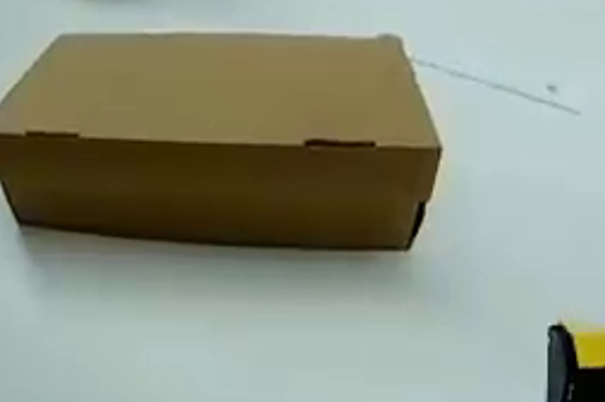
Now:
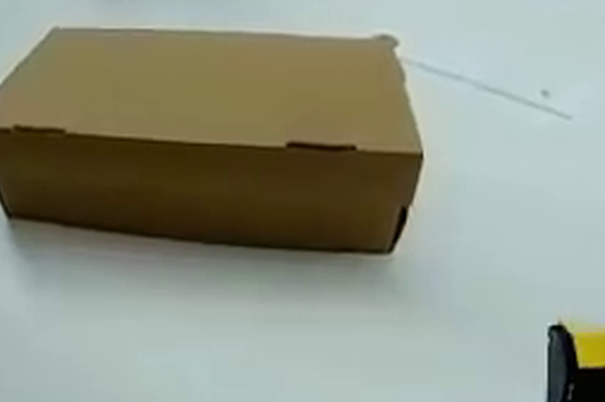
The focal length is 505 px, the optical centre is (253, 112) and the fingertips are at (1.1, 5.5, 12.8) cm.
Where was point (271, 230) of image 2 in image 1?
[287, 230]
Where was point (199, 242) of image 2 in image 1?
[212, 244]
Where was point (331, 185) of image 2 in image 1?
[347, 182]
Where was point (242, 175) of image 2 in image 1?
[257, 175]
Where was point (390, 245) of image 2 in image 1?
[408, 241]
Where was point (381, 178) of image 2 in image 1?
[399, 174]
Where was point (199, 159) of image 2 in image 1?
[215, 159]
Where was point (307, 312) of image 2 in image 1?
[325, 311]
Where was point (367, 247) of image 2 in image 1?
[384, 244]
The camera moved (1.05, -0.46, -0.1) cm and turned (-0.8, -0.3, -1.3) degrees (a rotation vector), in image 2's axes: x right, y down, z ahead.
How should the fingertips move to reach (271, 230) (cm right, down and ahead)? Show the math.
Match in image 1: (287, 230)
Lens distortion: small
Corrected for the turn = (287, 230) rotated by (0.8, 0.3, 1.3) degrees = (287, 223)
Shift in x = 287 − 271 = 16 px
Pixels from centre = 287 − 253 = 34 px
Depth = (focal length × move right − pixels from centre × move ahead) ÷ shift = (505 × 1.05 − 34 × (-0.1)) ÷ 16 = (530.25 − (-3.4)) ÷ 16 = 533.65 ÷ 16 = 33.4 cm
Right of the camera ≈ 1.2 cm
Down from the camera ≈ 8.0 cm
From the fingertips = (right, down, depth) − fingertips = (1.2, 8.0, 33.4) − (1.1, 5.5, 12.8) = (0.1, 2.5, 20.6) cm
Would closing now pinch that exact spot? no
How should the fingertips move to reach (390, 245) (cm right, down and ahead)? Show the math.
Match in image 1: (408, 241)
Lens distortion: too large to triangulate
Estimated depth ≈ 32.9 cm
Right of the camera ≈ 9.4 cm
Down from the camera ≈ 9.1 cm
From the fingertips = (right, down, depth) − fingertips = (9.4, 9.1, 32.9) − (1.1, 5.5, 12.8) = (8.3, 3.6, 20.1) cm
Would closing now pinch that exact spot? no
